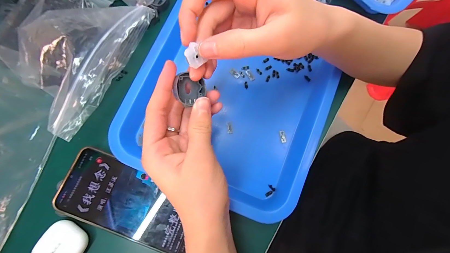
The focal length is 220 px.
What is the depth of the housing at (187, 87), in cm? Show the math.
Opposite edges: (188, 71), (188, 107)
Actual span ~ 2.9 cm
Span in pixels = 107 - 71 = 36 px
Distance from the camera = focal length * actual span / span in pixels = 220 * 2.9 / 36 = 17.7 cm
